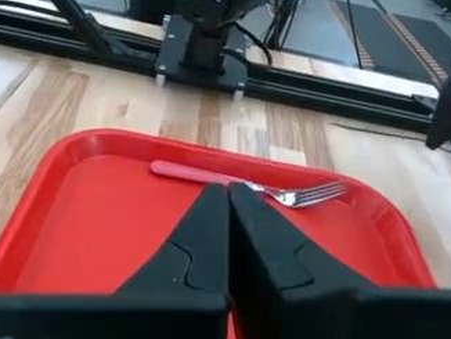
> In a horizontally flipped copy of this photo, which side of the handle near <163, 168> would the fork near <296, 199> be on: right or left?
left
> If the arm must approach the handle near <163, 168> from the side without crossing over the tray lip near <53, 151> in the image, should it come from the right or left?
right
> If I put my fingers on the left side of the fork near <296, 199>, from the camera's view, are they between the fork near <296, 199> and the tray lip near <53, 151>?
yes
